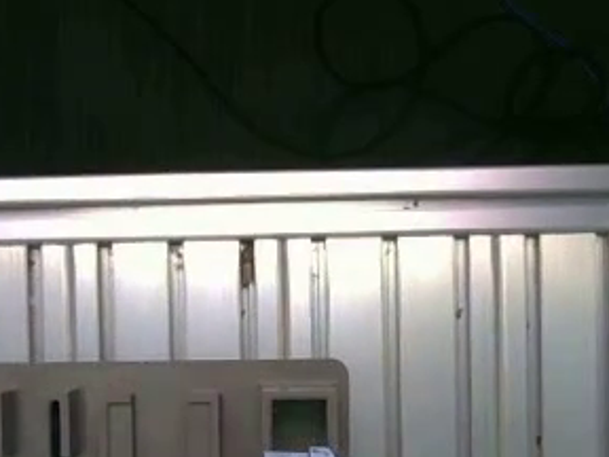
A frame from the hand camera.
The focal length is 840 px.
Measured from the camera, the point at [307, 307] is 472 millimetres away.
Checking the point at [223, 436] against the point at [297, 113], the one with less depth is the point at [223, 436].
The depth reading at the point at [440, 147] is 1339 millimetres.
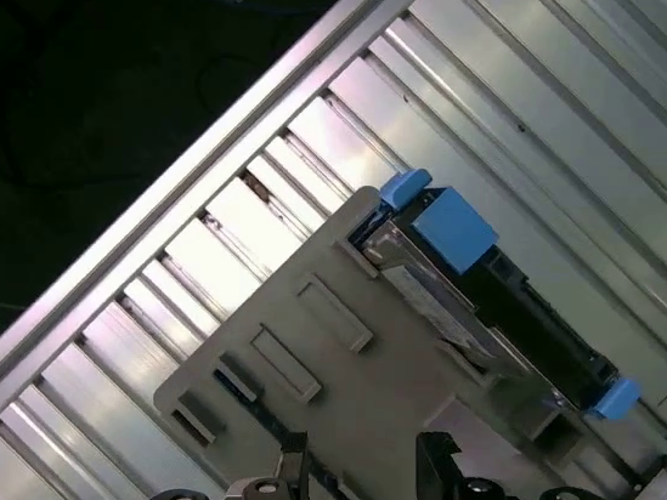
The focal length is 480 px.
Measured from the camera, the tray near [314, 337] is 321 millimetres away.
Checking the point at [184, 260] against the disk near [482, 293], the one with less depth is the disk near [482, 293].
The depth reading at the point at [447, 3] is 346 millimetres.
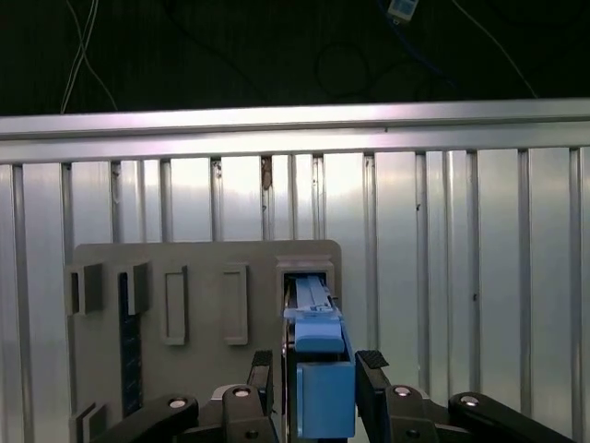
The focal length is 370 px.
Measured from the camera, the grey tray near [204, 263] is 281 millimetres away.
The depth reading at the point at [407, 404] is 103 millimetres.
